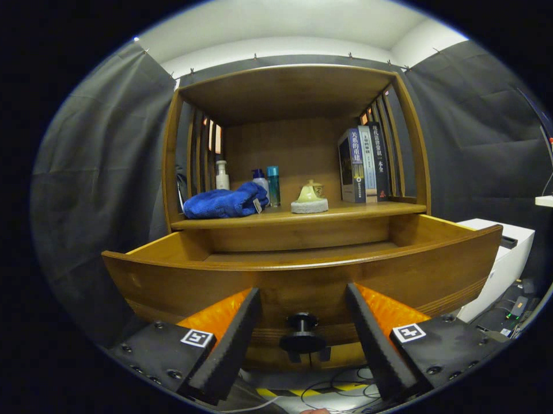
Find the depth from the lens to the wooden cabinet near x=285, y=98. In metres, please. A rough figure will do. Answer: Roughly 0.50 metres.
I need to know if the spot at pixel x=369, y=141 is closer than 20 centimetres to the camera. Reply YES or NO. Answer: NO
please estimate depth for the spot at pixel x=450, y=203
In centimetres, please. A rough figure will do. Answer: Maybe 103 centimetres.
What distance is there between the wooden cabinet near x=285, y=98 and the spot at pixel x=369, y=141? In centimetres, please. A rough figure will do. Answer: Around 30 centimetres.
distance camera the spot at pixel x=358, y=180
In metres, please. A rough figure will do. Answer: The depth is 0.49 metres.
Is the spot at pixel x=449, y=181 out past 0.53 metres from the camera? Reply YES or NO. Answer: YES
